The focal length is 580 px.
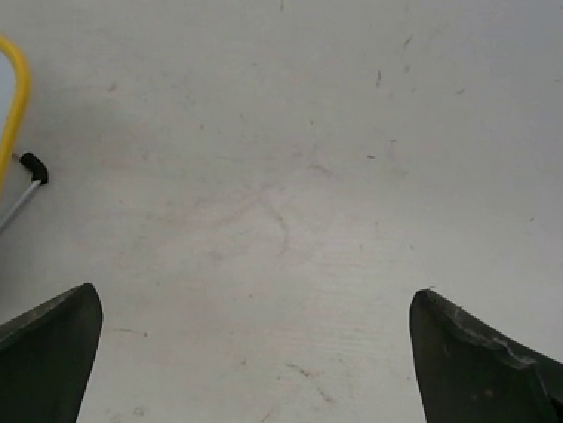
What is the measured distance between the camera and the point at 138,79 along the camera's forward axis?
45.6 centimetres

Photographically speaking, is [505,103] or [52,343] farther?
[505,103]

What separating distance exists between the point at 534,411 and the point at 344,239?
32.3 cm

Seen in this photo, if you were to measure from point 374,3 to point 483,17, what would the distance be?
9.0 cm

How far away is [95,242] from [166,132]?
97mm

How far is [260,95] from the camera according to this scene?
1.473 feet

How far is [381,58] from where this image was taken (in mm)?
462

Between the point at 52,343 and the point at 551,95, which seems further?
the point at 551,95

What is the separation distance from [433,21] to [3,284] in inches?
15.05

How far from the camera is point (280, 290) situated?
1.270ft

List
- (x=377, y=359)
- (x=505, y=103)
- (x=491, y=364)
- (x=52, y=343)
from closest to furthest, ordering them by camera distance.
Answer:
(x=491, y=364), (x=52, y=343), (x=377, y=359), (x=505, y=103)

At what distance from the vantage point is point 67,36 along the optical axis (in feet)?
1.551

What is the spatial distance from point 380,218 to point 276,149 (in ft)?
0.301

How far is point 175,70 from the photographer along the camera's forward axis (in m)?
0.459

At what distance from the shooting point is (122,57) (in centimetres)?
46.4

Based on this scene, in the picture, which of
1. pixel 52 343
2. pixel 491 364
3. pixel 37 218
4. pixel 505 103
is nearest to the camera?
pixel 491 364

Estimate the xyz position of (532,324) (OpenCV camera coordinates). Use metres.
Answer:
(0.164, 0.074, 0.376)

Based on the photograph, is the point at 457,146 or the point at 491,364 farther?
the point at 457,146

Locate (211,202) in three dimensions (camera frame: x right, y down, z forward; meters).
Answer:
(-0.050, -0.006, 0.413)

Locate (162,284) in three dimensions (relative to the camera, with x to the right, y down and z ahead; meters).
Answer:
(-0.080, 0.049, 0.389)

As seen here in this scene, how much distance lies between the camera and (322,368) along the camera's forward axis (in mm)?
366

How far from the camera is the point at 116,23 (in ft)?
1.568

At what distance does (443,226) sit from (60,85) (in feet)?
1.015
